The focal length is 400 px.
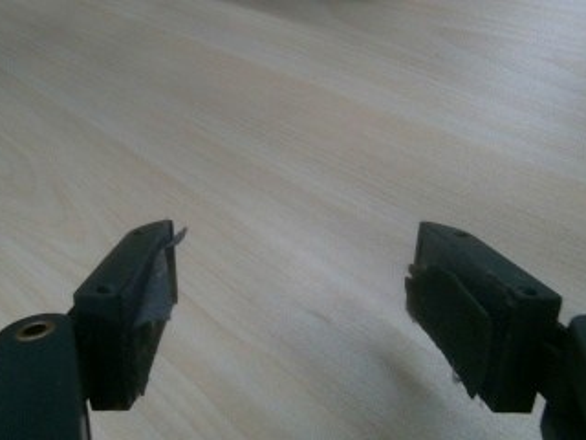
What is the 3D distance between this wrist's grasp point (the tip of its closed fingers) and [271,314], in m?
0.038

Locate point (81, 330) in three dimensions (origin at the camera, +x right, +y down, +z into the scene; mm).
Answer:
(-36, 19, 65)

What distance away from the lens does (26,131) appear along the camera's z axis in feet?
0.683

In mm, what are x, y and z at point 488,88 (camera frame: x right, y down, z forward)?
(87, -59, 187)

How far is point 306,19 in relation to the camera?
23.3cm

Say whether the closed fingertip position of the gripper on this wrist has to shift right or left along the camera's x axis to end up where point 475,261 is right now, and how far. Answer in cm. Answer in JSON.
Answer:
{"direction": "right", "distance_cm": 3.6}

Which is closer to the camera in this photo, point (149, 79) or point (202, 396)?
point (202, 396)

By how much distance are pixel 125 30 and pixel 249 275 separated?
202 millimetres

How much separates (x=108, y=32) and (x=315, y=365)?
24.8 cm

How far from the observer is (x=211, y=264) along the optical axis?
0.152m

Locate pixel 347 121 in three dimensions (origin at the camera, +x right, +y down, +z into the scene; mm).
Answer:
(24, -45, 185)

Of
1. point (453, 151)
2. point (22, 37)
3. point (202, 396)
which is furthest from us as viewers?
point (22, 37)

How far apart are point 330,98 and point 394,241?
0.082 m

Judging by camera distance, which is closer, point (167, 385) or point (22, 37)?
point (167, 385)

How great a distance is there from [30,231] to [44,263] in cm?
2.1

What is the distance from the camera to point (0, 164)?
197 millimetres

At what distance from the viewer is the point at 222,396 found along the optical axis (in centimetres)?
12.6

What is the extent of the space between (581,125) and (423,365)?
120 millimetres

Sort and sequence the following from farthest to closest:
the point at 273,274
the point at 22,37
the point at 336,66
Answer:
the point at 22,37 > the point at 336,66 > the point at 273,274

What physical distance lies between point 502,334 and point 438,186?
9.9 centimetres

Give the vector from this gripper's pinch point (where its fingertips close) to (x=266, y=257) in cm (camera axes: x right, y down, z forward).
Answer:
(-0.9, 0.8, 3.9)

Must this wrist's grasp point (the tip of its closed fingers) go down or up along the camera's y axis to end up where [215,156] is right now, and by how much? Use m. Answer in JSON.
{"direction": "up", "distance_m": 0.036}

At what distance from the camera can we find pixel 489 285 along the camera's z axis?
75 millimetres

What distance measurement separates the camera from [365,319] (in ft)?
0.445

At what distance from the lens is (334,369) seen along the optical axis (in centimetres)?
12.8

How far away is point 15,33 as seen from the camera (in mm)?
268

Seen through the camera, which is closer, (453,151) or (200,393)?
(200,393)
